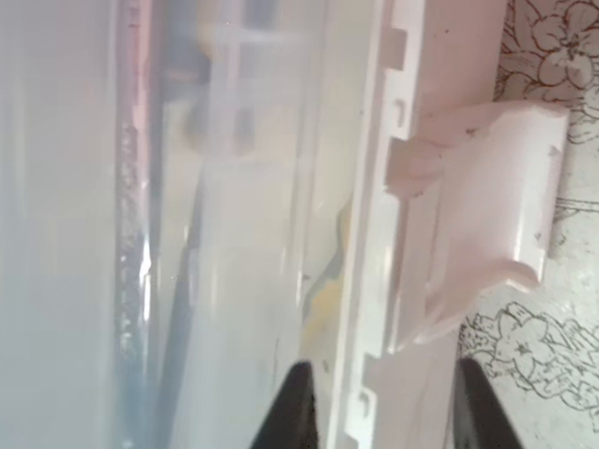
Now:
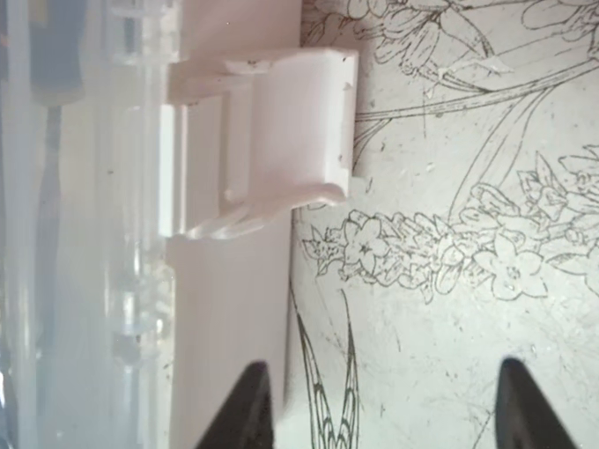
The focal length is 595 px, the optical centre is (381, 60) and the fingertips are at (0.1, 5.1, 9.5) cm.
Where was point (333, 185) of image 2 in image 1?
[525, 267]
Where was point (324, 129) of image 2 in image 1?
[519, 201]
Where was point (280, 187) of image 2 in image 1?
[468, 263]
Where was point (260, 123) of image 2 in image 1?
[462, 197]
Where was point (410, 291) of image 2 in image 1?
[574, 412]
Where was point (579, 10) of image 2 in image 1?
out of view
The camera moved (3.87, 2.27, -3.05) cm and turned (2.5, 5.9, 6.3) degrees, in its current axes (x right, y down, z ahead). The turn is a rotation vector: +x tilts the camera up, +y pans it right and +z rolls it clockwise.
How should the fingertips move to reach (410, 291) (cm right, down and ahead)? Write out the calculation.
In image 1: (574, 412)
Lens distortion: small
With the camera's turn undone = (574, 412) rotated by (-2.5, -5.9, -6.3) degrees = (551, 416)
Shift in x = 551 - 410 = 141 px
Pixels from centre = 551 - 381 = 170 px
Depth = (focal length * move right - pixels from centre * move ahead) / shift = (595 * 3.87 - 170 * (-3.05)) / 141 = (2302.65 - (-518.5)) / 141 = 2821.15 / 141 = 20.0 cm
Right of the camera: about 1.0 cm
Down from the camera: about 7.3 cm
From the fingertips = (right, down, depth) - fingertips = (1.0, 7.3, 20.0) - (0.1, 5.1, 9.5) = (0.9, 2.2, 10.5) cm
Would the fingertips close on that exact spot? no
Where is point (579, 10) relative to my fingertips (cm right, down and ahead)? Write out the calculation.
In image 1: out of view, so can't triangulate
Depth: about 16.9 cm
Right of the camera = (x - centre x) * depth / focal length = (579 - 381) * 16.9 / 595 = 5.6 cm
Down from the camera = (y - centre y) * depth / focal length = (10 - 60) * 16.9 / 595 = -1.4 cm
From the fingertips = (right, down, depth) - fingertips = (5.6, -1.4, 16.9) - (0.1, 5.1, 9.5) = (5.5, -6.5, 7.4) cm
Would the fingertips close on that exact spot? no
